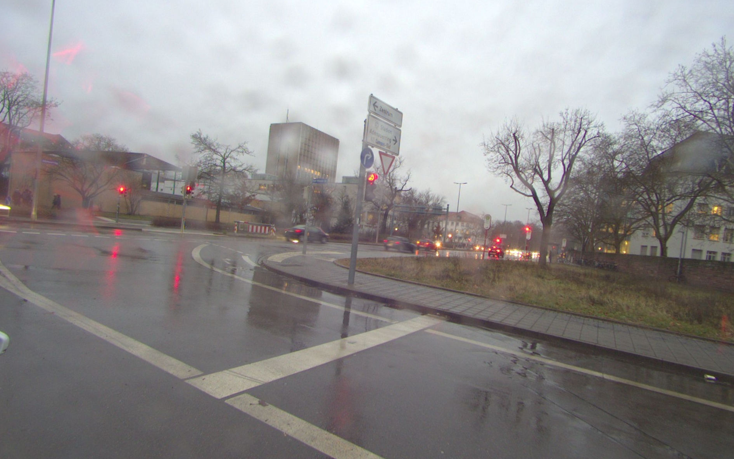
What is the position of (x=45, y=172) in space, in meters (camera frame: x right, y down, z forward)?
(-8.97, -1.51, 10.73)

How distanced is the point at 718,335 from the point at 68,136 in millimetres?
17438

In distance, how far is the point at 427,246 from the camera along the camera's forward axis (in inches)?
1933

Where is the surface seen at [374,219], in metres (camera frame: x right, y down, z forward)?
(1.36, -1.63, 68.09)

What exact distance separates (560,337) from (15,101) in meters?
14.2

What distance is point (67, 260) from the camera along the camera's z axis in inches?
371

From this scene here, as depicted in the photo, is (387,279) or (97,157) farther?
(97,157)

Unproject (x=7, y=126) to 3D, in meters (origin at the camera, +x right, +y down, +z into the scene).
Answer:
(-9.41, -2.59, 10.14)

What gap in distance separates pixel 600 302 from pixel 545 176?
14.4 m

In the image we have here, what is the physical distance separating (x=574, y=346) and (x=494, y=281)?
19.3 ft

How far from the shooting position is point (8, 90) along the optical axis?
40.3 ft

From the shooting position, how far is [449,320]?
842 cm

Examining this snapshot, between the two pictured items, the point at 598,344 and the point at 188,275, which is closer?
the point at 598,344

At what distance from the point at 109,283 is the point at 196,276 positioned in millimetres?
2381

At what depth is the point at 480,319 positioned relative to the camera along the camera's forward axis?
8.22 meters

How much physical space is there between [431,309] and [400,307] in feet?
2.47

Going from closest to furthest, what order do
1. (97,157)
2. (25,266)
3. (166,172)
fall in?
(25,266)
(97,157)
(166,172)

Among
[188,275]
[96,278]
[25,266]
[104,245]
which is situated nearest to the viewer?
[96,278]

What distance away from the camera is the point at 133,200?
47457 mm

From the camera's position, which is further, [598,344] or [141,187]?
[141,187]

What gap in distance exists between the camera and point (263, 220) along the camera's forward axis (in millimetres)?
74226

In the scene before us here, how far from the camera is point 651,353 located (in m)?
6.87

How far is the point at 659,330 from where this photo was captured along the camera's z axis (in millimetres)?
8864
